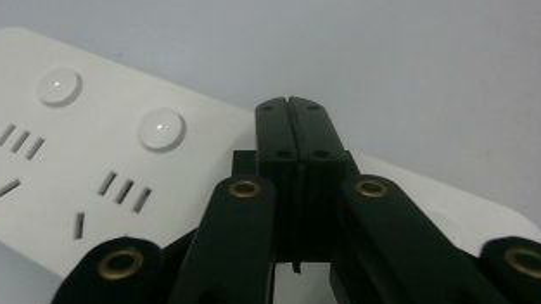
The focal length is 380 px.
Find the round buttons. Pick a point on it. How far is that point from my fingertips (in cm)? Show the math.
Where the fingertips would meet: pixel (277, 132), depth: about 10.8 cm
Round buttons: pixel (161, 128), depth: about 11.8 cm
Forward = object depth - fingertip depth = 11.8 - 10.8 = 1.0 cm
Right of the fingertips: about -3.6 cm
Down from the fingertips: about -0.2 cm
Straight-line distance = sqrt(forward^2 + right^2 + down^2) = sqrt(1.0^2 + (-3.6)^2 + (-0.2)^2) = 3.7 cm
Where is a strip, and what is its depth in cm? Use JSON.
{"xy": [50, 156], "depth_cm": 12.0}
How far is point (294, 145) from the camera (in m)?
0.087
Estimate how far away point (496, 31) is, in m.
0.159
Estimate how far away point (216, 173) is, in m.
0.112
